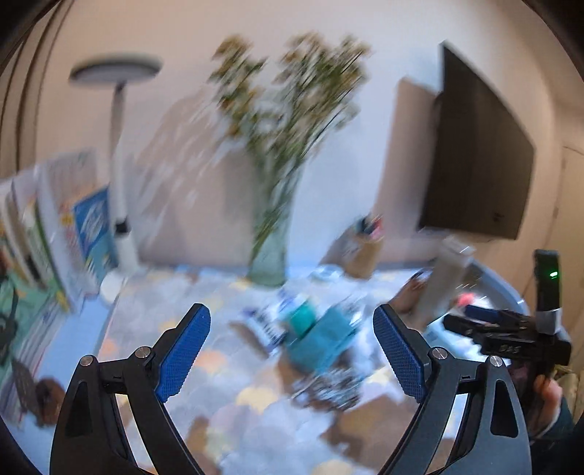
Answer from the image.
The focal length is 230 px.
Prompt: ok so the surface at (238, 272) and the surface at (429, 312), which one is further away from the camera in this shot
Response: surface at (238, 272)

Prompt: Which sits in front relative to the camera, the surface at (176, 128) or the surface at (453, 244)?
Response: surface at (453, 244)

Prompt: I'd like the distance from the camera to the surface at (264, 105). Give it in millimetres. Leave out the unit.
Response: 333

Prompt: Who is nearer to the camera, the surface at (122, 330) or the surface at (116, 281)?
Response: surface at (122, 330)

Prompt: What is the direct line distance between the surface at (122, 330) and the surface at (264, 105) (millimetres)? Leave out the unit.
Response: 461

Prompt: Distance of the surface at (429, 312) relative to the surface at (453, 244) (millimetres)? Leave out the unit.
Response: 144

